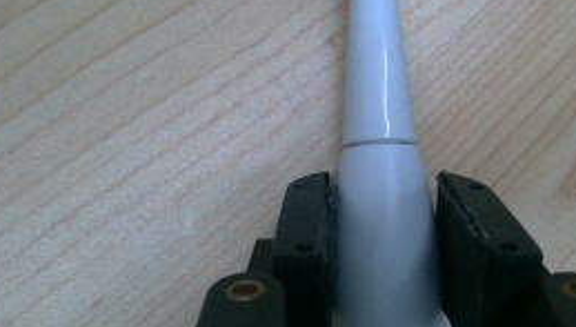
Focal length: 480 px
How far does the point at (452, 165) lie from the point of view of this shot?
(1) 0.678m
(2) 0.375m
(3) 0.115m
(4) 0.207m
Answer:
3
So is the point at (296, 176) further from the camera than 0.2m, would you say?
(1) Yes
(2) No
Answer:
2
how much behind the point at (403, 303) is the point at (159, 256)
(1) 0.026m
(2) 0.104m
(3) 0.052m
Answer:
1
camera to the point at (430, 205) distance pls
(1) 0.175m
(2) 0.091m
(3) 0.335m
Answer:
2
Depth estimate for the point at (234, 87), please.
(1) 0.115m
(2) 0.216m
Answer:
1
Tell me the distance from the viewpoint to the point at (465, 214).
(1) 0.080m
(2) 0.123m
Answer:
1
Straight-line distance, the point at (403, 303) to the point at (465, 214)?
(1) 0.020m
(2) 0.038m
Answer:
1
